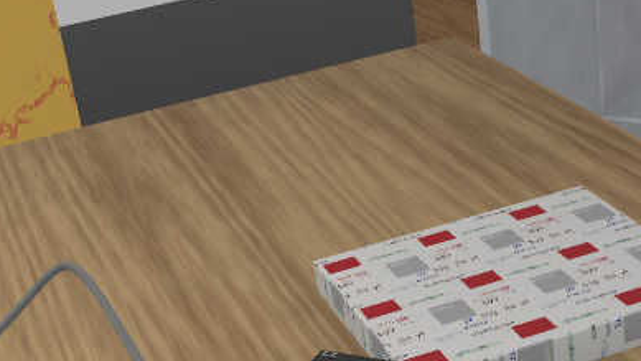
I'd like the distance from the camera to the box at (x=521, y=289). Roughly is fine. Write numbers in words.
seven hundred twenty-three millimetres
please estimate depth for the spot at pixel (x=467, y=238)
Roughly is fine. Write numbers in words.
seven hundred ninety-one millimetres
How far into the scene is the spot at pixel (x=193, y=346), counting from the camera? Roughly is fine. Write numbers in words.
seven hundred fifty-eight millimetres
Checking: how far is the spot at pixel (x=18, y=310) from my camera right now? Roughly is fine. Write numbers in words.
eight hundred twenty-three millimetres
quick q: the spot at pixel (x=74, y=221) farther from cam than the spot at pixel (x=307, y=328)? (Y/N)
Y
Is the spot at pixel (x=7, y=271) at less than 400 millimetres from the camera? (Y/N)
N
depth of the spot at pixel (x=549, y=318)
Roughly is fine. Write numbers in words.
six hundred eighty-nine millimetres
